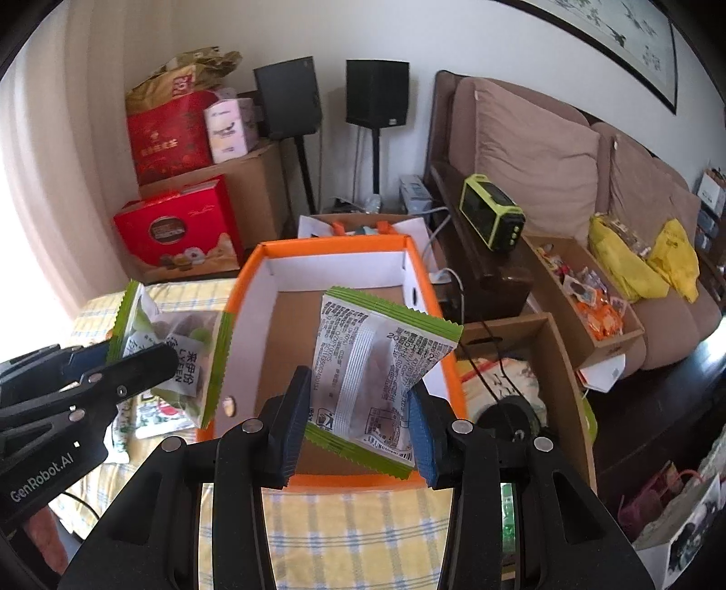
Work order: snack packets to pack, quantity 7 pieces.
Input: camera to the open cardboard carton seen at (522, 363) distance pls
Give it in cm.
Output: 40.8
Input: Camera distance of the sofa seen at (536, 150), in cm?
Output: 59.5
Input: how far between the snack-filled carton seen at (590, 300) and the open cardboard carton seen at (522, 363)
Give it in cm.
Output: 28.4
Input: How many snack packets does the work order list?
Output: The work order lists 7 pieces.
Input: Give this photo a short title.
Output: Robot gripper handling snack packets
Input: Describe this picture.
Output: Black robotic grippers hold green-edged snack packets by an orange-rimmed box on a checked tablecloth, with speakers, cartons and a sofa in the room behind.
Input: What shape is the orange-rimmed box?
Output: Rectangular
